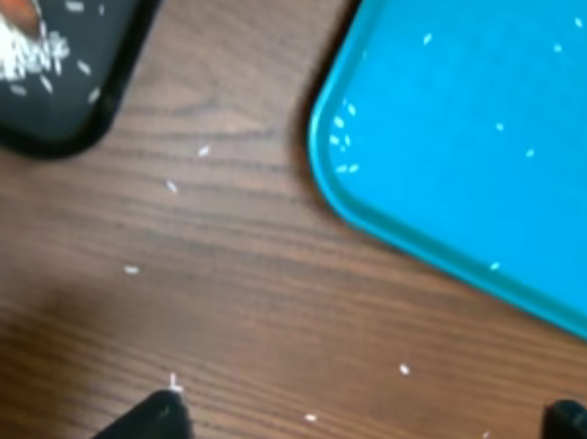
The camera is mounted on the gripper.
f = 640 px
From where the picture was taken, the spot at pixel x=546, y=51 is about 14.3 inches away.
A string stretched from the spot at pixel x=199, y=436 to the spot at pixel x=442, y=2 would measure 10.3 inches.
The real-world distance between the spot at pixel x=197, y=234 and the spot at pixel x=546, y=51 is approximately 9.0 inches.
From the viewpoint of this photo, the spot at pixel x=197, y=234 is 12.5 inches away.
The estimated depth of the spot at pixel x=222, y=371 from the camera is 12.9 inches.
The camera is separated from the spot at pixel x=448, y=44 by 13.6 inches.
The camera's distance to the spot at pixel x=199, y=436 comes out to 12.9 inches.
